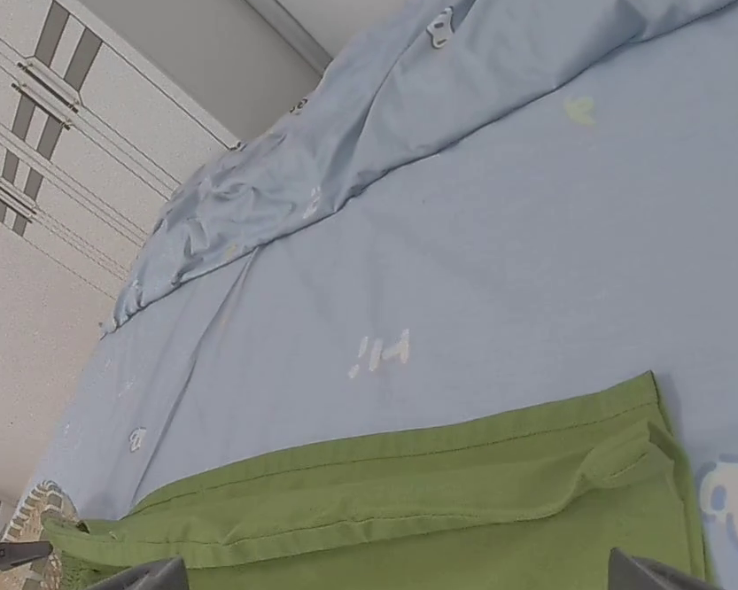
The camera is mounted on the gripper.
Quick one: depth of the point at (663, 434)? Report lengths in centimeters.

13.6 cm.

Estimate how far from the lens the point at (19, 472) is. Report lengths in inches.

102.8 in.

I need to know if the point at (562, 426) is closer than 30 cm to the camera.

Yes.

